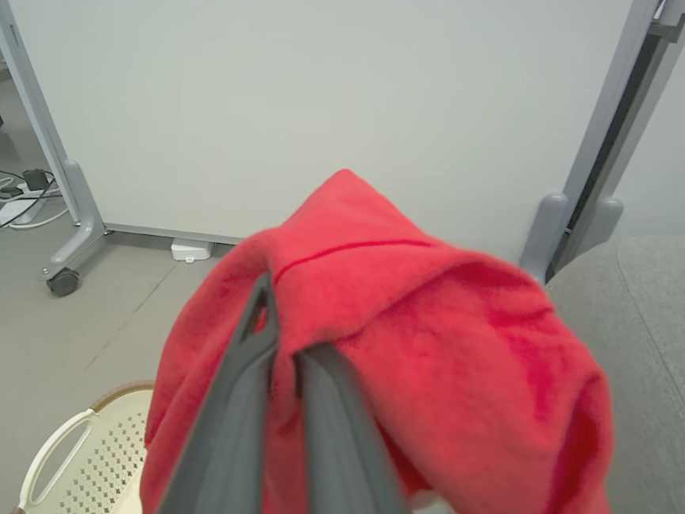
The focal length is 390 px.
Operator: Taking the spot at pixel (70,80) as the reference, how far behind it is the spot at pixel (123,256) in depth, in cm?
Robot: around 22 cm
Operator: between the spot at pixel (390,16) and the spot at pixel (4,329) which is further from camera
Robot: the spot at pixel (4,329)
Operator: Need depth of the spot at pixel (145,87) from the camera. Report lengths in cm.
Robot: around 65 cm
Operator: Depth of the spot at pixel (398,105) from the viewer, in cm?
Robot: around 62 cm
